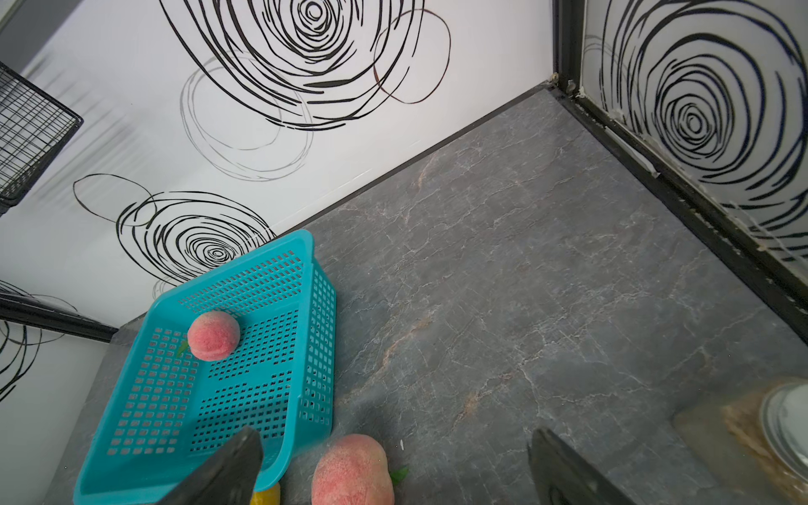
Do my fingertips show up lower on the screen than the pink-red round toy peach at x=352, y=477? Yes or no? no
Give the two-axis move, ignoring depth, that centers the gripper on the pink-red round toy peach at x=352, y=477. left by 4.4 cm, down by 19.2 cm
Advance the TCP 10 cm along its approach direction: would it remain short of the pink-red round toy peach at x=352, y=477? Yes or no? no
